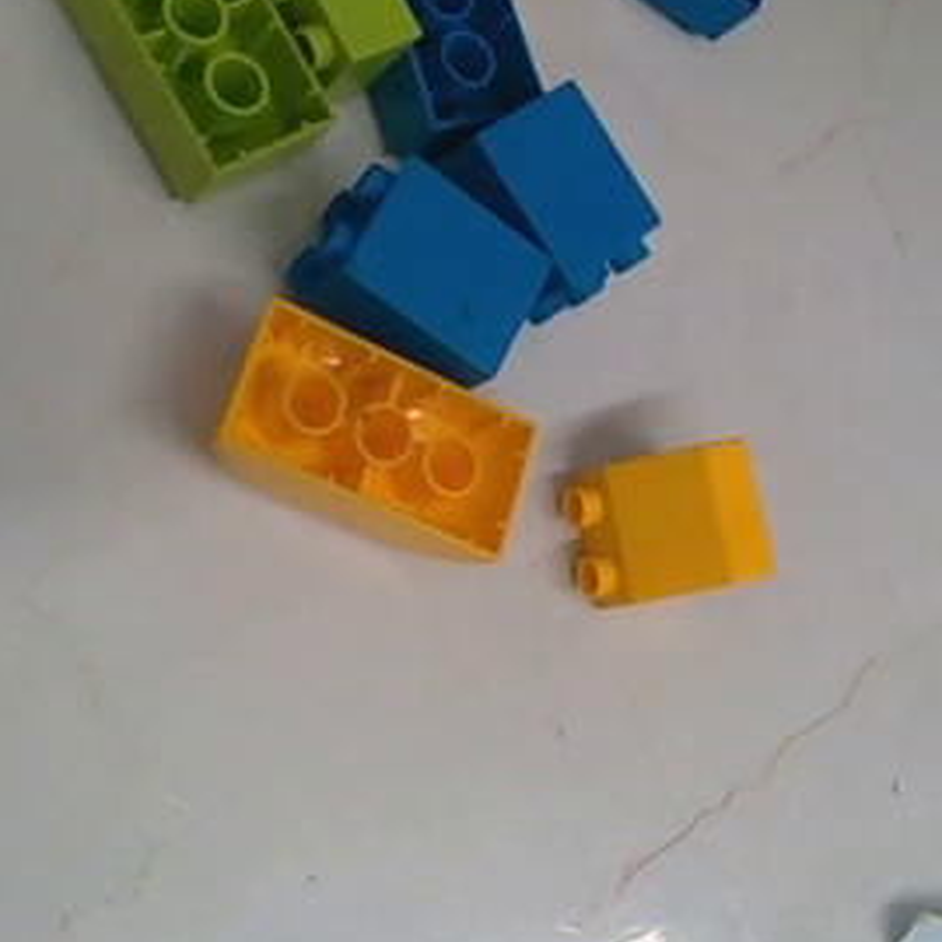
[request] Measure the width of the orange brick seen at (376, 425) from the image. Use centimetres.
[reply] 3.3 centimetres
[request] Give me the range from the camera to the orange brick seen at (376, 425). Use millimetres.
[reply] 277 millimetres
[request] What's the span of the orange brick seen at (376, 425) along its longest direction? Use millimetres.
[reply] 63 millimetres
